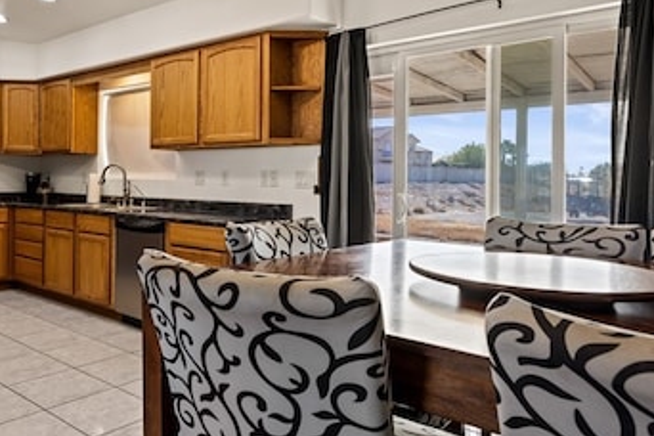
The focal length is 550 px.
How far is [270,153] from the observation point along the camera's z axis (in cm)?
405

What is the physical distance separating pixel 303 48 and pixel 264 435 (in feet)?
10.8

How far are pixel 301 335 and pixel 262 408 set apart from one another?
0.19m

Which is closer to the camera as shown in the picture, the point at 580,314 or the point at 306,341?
the point at 306,341

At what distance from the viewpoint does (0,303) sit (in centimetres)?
458

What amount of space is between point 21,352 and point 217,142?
194 cm

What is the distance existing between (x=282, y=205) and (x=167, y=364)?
9.50 ft

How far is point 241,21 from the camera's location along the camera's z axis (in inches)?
144

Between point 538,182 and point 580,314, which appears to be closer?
point 580,314

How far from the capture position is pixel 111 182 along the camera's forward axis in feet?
17.1

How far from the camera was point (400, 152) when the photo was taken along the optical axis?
3.71 metres

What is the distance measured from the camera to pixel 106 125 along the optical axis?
17.3 ft

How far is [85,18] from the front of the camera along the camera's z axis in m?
4.54

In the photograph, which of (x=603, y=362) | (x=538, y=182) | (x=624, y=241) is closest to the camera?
(x=603, y=362)

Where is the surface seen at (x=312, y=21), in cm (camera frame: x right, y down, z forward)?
(-10, -127, 348)

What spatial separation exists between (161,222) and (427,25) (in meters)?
2.23

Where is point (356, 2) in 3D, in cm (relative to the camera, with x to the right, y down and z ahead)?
(18, -145, 366)

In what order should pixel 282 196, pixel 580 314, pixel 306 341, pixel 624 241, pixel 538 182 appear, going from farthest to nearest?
pixel 282 196 > pixel 538 182 > pixel 624 241 > pixel 580 314 > pixel 306 341

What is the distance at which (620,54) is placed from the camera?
2.83 meters

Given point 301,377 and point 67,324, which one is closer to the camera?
point 301,377

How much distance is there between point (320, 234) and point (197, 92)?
2.14m

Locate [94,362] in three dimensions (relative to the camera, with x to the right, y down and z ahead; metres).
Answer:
(-1.45, 0.90, 3.29)

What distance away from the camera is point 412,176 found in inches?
146
